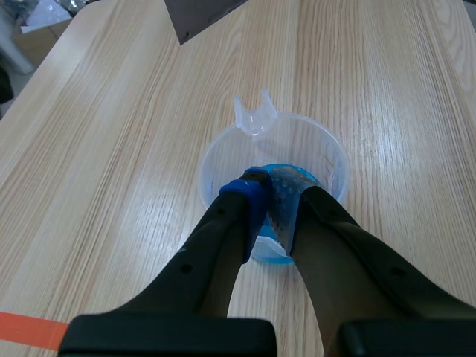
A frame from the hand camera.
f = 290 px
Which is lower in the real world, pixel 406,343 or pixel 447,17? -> pixel 447,17
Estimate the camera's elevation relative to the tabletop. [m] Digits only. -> 0.238
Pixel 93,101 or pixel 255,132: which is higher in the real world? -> pixel 255,132
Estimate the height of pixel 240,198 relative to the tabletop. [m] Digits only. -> 0.152
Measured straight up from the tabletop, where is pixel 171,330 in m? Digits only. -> 0.191
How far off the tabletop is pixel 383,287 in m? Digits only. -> 0.170
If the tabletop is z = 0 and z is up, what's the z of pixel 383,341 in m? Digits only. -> 0.187
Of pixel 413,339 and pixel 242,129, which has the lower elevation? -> pixel 242,129
